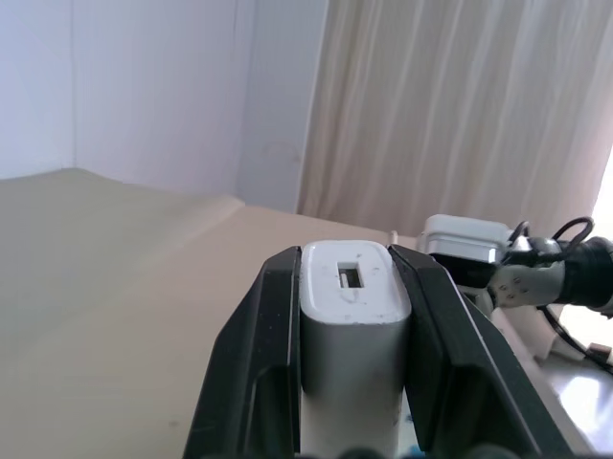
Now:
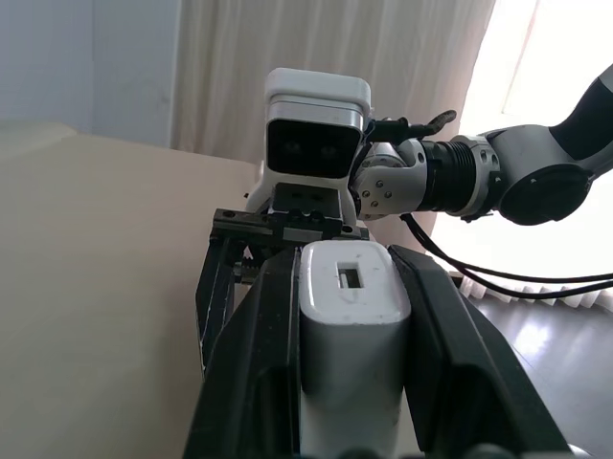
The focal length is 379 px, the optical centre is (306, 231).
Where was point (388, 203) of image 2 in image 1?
[524, 296]
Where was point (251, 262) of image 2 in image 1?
hidden
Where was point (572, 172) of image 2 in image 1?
out of view
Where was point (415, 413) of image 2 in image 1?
on the gripper
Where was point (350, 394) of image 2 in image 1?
on the gripper
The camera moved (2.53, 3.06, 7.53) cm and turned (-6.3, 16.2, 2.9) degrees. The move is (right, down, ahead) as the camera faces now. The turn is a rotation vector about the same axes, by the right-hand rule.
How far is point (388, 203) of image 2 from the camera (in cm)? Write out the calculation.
In image 1: (524, 296)
Lens distortion: small
Corrected for the turn = (524, 296) rotated by (6.3, -16.2, -2.9) degrees = (399, 242)
Disparity in y = 242 − 203 = 39 px
Pixels from centre = 242 − 231 = 11 px
Depth = (focal length × move down − pixels from centre × move ahead) / disparity = (379 × 3.06 − 11 × 7.53) / 39 = (1159.74 − 82.83) / 39 = 1076.91 / 39 = 27.6 cm
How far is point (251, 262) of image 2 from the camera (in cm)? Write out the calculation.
In image 1: hidden, so can't triangulate
Depth ≈ 19.5 cm
